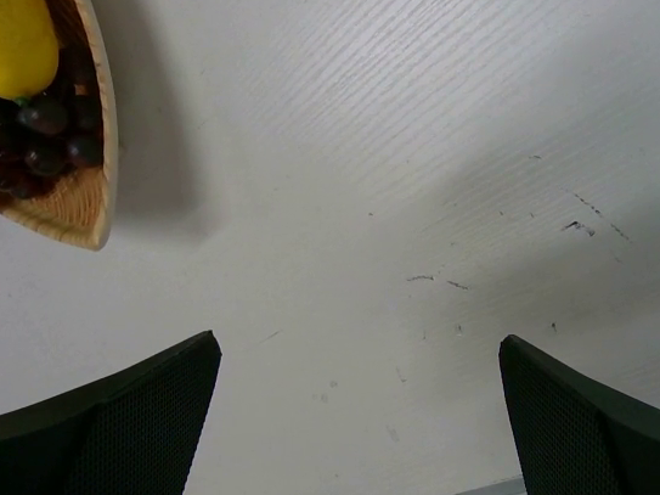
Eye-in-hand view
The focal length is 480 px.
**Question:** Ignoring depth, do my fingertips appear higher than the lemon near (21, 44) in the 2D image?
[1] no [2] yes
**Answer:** 1

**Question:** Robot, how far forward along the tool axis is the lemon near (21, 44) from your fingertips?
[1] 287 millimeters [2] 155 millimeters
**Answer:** 2

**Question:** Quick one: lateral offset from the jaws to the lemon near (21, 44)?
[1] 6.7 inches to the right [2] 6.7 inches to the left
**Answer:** 2

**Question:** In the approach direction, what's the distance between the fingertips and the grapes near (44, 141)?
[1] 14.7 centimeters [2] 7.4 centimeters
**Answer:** 1

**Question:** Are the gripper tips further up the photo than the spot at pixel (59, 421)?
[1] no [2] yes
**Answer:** 2

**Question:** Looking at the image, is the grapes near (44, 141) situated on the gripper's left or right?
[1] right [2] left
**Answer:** 2

